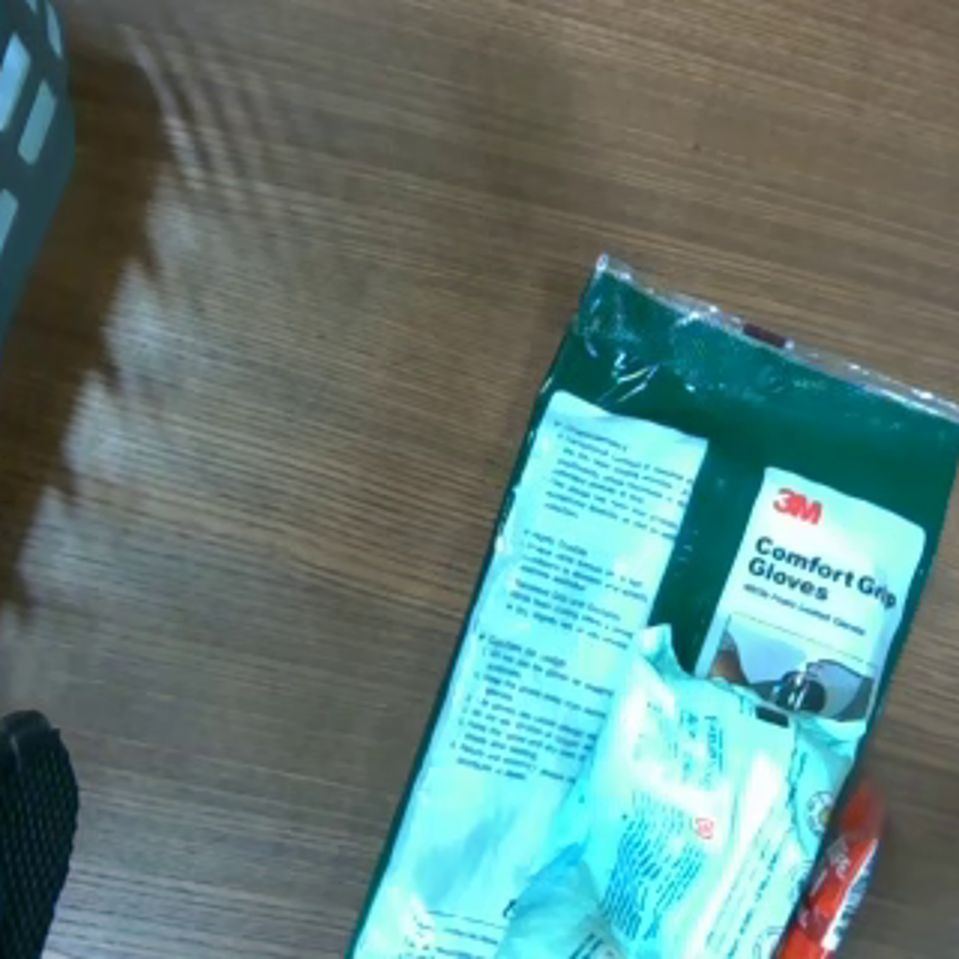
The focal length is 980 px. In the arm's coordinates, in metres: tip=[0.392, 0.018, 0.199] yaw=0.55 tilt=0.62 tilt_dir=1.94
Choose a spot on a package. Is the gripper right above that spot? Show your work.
Package: pixel (720, 513)
Going straight down, the gripper lands at: (494, 632)
Gap right in the picture ≈ 0.068 m
Gap up in the picture ≈ 0.036 m
Picture right, in the arm's axes = (cos(yaw), sin(yaw)) = (cos(0.55), sin(0.55)) = (0.853, 0.523)
Picture up, in the arm's axes = (-sin(yaw), cos(yaw)) = (-0.523, 0.853)
Move = gap right × picture right + gap up × picture up = 0.068 × (0.853, 0.523) + 0.036 × (-0.523, 0.853) = (0.039, 0.066) m
Goal = tip + move = (0.392, 0.018) + (0.039, 0.066) = (0.431, 0.084) m
Length of the move = √(0.039² + 0.066²) = 0.077 m
Lined up (within 0.02 m)? 0.077 ≥ 0.02, so no
